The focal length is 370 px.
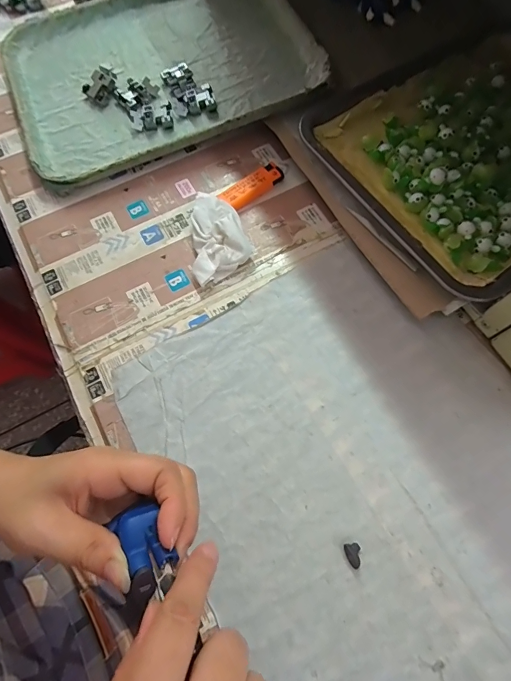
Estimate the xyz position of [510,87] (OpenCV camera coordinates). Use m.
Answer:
(0.274, -0.272, 0.397)

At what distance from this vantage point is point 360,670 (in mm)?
253

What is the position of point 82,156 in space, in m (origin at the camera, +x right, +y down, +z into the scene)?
(-0.190, -0.202, 0.406)

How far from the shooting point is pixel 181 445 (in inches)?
12.06

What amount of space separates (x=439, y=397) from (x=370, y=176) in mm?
228

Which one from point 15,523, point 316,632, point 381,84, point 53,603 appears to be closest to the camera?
point 15,523

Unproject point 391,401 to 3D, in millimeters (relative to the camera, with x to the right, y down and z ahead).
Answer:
(117, 53, 318)

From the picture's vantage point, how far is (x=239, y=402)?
0.318m

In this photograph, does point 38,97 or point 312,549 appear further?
point 38,97

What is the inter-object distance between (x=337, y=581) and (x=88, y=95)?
0.545 m

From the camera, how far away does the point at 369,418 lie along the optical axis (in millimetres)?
313

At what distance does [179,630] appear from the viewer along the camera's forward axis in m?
0.150

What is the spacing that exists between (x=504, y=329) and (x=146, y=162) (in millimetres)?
388

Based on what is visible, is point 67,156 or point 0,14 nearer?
point 67,156

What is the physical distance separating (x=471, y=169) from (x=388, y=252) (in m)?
0.114

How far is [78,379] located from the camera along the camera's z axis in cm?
32.9

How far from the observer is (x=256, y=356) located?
33.3cm

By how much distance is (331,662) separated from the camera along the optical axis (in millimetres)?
255

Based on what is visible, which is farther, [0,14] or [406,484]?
[0,14]

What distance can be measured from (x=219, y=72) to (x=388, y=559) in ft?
1.719

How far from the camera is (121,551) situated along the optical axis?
0.584 feet

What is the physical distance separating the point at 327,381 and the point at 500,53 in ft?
1.411

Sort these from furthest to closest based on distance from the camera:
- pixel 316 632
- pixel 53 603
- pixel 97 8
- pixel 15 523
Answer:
pixel 97 8, pixel 53 603, pixel 316 632, pixel 15 523
